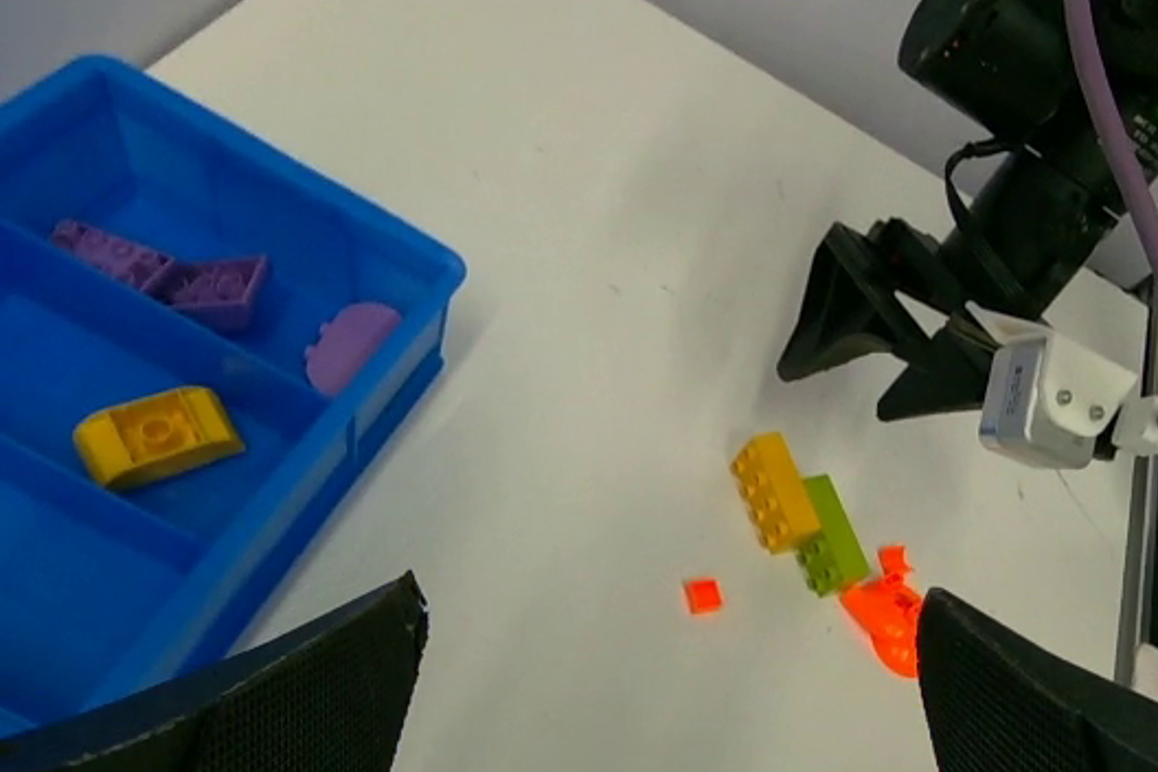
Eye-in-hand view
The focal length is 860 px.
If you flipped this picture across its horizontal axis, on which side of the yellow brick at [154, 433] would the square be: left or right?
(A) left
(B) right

B

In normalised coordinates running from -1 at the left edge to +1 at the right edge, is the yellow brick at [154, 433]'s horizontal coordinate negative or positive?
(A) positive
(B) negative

B

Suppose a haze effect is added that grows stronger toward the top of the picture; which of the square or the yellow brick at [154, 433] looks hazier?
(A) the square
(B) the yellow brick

B

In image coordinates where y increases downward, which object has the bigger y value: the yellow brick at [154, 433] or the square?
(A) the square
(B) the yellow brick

A

